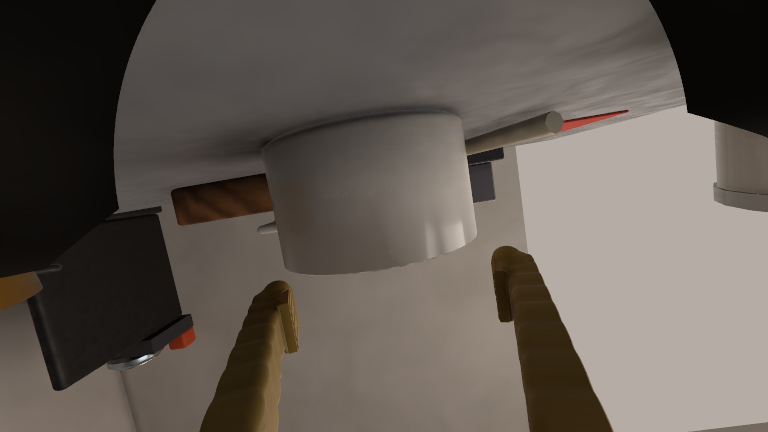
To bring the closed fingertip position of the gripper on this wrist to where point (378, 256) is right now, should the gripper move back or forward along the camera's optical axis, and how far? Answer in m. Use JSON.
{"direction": "back", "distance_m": 0.076}

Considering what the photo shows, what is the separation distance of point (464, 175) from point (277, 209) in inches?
4.25

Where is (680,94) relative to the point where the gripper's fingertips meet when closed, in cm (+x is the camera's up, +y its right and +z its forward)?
(16.2, 25.6, 4.8)

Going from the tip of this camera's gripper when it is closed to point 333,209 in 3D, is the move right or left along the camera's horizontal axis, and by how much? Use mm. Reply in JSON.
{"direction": "left", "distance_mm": 31}

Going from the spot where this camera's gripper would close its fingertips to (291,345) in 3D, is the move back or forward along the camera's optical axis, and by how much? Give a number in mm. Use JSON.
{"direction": "back", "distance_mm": 37}

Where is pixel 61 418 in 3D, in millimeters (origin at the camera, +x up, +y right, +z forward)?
(-878, -1398, 1347)

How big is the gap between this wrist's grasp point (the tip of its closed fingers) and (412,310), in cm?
139.7

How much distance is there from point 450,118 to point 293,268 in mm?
120

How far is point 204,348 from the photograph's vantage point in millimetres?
1611

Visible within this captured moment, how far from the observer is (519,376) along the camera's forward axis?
1.575 m

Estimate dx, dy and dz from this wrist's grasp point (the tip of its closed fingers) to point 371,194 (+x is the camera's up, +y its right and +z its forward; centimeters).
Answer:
(6.4, -1.3, -7.9)

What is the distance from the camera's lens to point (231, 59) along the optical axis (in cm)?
7.2

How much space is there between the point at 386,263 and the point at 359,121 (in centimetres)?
6.9

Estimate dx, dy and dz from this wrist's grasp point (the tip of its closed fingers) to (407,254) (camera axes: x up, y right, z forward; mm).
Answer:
(35, 5, -75)

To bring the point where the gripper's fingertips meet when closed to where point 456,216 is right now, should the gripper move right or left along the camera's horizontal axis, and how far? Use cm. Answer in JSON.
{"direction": "right", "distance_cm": 3.2}

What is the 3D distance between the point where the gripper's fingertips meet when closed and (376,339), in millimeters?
1466

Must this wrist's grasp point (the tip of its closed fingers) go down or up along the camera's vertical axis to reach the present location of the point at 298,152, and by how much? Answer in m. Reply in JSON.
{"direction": "up", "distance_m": 0.085}

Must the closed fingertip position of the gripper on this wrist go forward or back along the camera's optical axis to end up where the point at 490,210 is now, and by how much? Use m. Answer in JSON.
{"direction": "forward", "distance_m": 1.259}

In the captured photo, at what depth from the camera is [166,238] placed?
1.551 metres

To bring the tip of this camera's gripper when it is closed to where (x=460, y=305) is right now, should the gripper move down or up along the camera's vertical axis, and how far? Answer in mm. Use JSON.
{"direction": "down", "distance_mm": 391}
